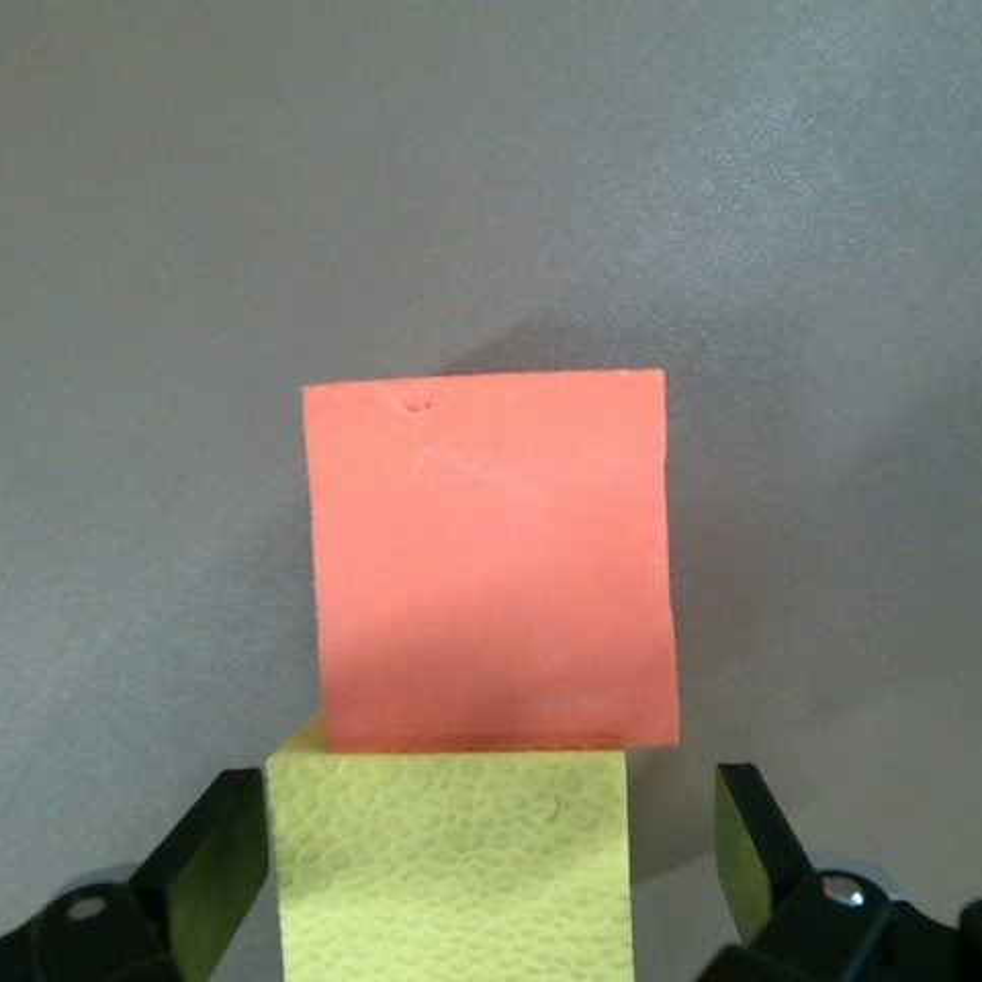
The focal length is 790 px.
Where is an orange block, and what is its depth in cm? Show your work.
Position in the image: (489, 543)
Edge pixels: (483, 375), (498, 747)
Size in the image = sqrt((498 - 483)**2 + (747 - 375)**2) = 372 px
Physical size ~ 6.1 cm
Depth = focal length * physical size / size in the image = 790 * 6.1 / 372 = 13.0 cm
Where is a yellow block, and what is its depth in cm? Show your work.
Position in the image: (453, 868)
Edge pixels: (275, 852), (627, 852)
Size in the image = 627 - 275 = 352 px
Physical size ~ 5.9 cm
Depth = focal length * physical size / size in the image = 790 * 5.9 / 352 = 13.2 cm
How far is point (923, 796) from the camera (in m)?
0.186
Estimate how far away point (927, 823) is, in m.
0.187
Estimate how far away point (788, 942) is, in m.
0.093
